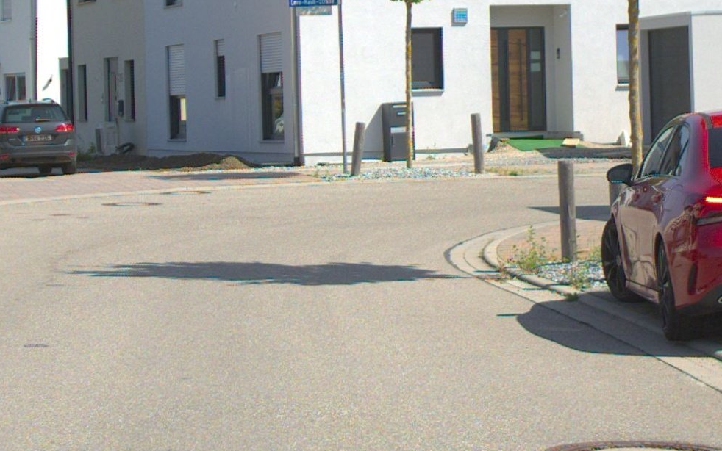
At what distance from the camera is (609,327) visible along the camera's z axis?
1726 cm

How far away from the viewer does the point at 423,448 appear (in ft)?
37.1

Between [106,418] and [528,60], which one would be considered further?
[528,60]

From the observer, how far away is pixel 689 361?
1514cm

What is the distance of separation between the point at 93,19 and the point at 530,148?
2046 cm

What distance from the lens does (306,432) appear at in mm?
11780

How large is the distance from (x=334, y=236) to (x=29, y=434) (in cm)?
1578

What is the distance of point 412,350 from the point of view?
51.2 feet

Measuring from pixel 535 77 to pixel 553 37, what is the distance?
91 centimetres

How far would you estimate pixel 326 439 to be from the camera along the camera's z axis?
11430mm

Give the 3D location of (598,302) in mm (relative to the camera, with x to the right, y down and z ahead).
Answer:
(1801, 576, 19192)

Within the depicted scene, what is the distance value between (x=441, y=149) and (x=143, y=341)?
32.8m

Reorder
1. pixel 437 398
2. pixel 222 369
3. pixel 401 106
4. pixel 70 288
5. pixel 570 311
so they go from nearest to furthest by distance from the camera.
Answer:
pixel 437 398 → pixel 222 369 → pixel 570 311 → pixel 70 288 → pixel 401 106

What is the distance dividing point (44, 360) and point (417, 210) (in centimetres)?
1780

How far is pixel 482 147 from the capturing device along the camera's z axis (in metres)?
48.7

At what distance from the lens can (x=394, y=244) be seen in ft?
85.3

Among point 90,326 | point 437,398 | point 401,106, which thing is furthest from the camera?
point 401,106

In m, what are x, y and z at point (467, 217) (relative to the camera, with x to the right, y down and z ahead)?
(1.30, -0.10, 30.75)

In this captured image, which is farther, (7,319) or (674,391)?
(7,319)

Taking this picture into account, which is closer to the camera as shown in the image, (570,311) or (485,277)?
(570,311)

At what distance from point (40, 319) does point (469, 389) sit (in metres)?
4.75

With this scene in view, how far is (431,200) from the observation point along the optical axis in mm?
33922

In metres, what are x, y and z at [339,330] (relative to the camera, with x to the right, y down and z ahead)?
(-0.14, 0.70, 16.85)
